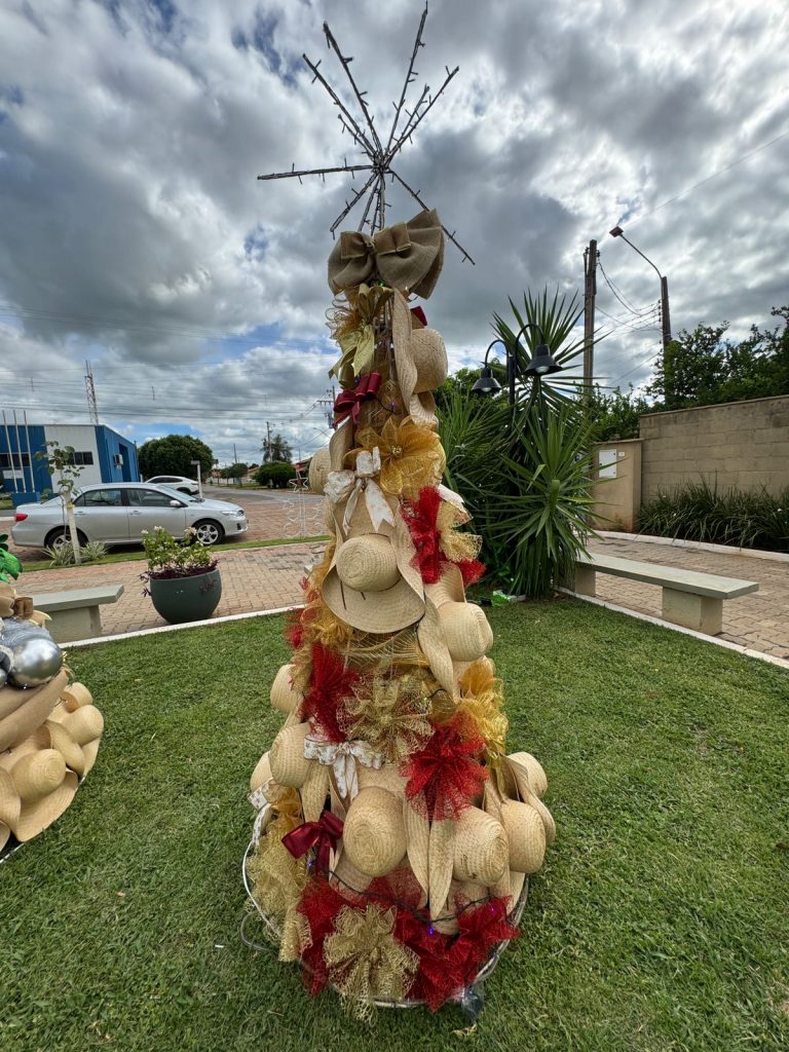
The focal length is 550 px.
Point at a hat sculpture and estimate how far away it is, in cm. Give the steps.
Pixel: (390, 685)
Opposite edges: (384, 230), (397, 1001)
Size in pixels = sqrt((397 - 384)^2 + (1001 - 230)^2) = 771 px
True size: about 215.3 cm
Depth = focal length * true size / size in pixels = 550 * 215.3 / 771 = 153.6 cm
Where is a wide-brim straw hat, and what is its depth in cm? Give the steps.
Pixel: (378, 573)
Opposite edges: (363, 497), (383, 632)
Size in pixels = sqrt((383 - 363)^2 + (632 - 497)^2) = 136 px
True size: about 36.4 cm
Depth = focal length * true size / size in pixels = 550 * 36.4 / 136 = 147.2 cm
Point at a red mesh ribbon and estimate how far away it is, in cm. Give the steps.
Pixel: (318, 928)
Opposite edges: (313, 994), (322, 876)
Size in pixels = sqrt((322 - 313)^2 + (994 - 876)^2) = 118 px
True size: about 33.8 cm
Depth = focal length * true size / size in pixels = 550 * 33.8 / 118 = 157.5 cm
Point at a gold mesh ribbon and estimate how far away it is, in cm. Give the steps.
Pixel: (368, 960)
Opposite edges: (357, 910), (371, 1018)
Size in pixels = sqrt((371 - 357)^2 + (1018 - 910)^2) = 109 px
True size: about 30.1 cm
Depth = focal length * true size / size in pixels = 550 * 30.1 / 109 = 151.9 cm
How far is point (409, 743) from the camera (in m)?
1.540
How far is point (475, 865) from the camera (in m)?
1.465
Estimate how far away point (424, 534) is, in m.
1.540
